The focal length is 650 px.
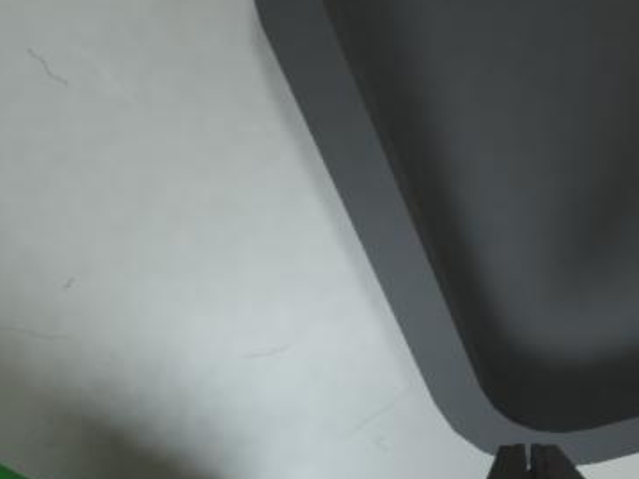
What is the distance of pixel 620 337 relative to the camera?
0.335ft

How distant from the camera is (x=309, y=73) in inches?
3.20

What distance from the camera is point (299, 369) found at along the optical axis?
118 mm

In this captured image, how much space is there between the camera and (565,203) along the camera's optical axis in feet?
0.30

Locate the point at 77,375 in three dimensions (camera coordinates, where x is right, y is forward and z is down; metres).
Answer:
(-0.042, 0.125, 0.024)

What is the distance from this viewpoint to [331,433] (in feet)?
0.41

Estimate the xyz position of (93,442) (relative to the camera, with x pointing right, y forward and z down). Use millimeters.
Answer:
(-41, 133, 38)

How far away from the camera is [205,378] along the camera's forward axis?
0.400 ft

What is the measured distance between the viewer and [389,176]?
0.09 meters

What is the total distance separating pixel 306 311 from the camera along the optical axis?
11.2cm

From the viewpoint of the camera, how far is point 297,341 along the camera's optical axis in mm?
115
